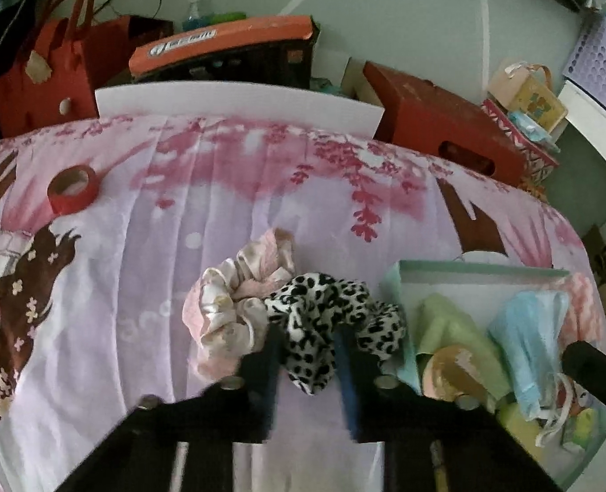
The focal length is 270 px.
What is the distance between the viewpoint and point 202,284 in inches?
5.59

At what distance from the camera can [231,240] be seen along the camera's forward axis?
190 mm

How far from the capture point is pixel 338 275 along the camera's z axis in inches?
7.51

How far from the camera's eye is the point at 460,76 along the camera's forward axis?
1.646 feet

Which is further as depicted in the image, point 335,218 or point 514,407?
point 335,218

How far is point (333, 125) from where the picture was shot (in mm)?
328

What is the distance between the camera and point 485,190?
31.8 centimetres

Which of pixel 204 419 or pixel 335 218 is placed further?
pixel 335 218

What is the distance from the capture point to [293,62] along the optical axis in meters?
0.299

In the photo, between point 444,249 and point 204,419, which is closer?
point 204,419

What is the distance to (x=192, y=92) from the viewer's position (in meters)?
0.281

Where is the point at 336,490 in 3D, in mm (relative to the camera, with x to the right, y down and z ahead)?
(18, 133, 103)

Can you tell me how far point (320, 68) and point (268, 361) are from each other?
1.983 feet

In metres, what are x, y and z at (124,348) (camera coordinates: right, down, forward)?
(-0.105, 0.059, 0.127)

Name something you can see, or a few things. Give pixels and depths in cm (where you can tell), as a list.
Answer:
- orange-lidded case [221,46]: 24.5 cm
- red tape roll [72,188]
- red bag [43,76]
- red cardboard box [439,134]: 38.0 cm
- black-and-white leopard scrunchie [318,307]: 13.7 cm
- pale pink satin scrunchie [235,303]: 13.5 cm

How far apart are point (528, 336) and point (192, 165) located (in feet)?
1.003

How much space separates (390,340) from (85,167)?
28.7cm

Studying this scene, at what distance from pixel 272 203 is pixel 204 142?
11.0 cm
